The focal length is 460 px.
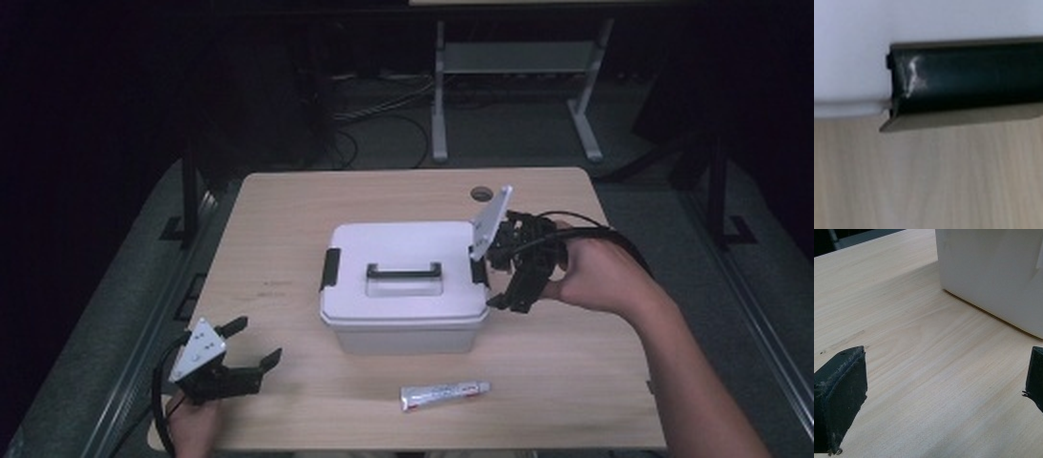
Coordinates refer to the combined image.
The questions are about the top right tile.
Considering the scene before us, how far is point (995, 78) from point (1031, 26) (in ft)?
0.074

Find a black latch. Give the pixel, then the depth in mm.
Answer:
[985,80], 154 mm

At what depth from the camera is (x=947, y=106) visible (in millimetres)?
152

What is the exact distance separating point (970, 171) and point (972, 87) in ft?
0.588

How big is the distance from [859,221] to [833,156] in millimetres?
46

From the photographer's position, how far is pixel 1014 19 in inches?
6.24

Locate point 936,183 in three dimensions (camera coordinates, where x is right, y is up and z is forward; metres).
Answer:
(0.004, -0.046, 0.316)

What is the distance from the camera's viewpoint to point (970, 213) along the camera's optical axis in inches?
12.91

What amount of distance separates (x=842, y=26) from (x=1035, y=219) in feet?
0.841

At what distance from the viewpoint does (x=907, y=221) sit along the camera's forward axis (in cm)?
30.9

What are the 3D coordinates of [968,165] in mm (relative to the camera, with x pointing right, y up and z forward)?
(25, -33, 324)

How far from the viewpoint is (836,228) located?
0.289m

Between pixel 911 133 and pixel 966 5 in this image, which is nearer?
pixel 966 5

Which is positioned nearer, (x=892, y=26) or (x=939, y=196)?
(x=892, y=26)

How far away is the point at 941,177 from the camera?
0.317m

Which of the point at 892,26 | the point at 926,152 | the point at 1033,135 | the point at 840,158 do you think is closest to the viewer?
the point at 892,26

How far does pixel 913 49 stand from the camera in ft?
0.471

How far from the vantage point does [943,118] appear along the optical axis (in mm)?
158
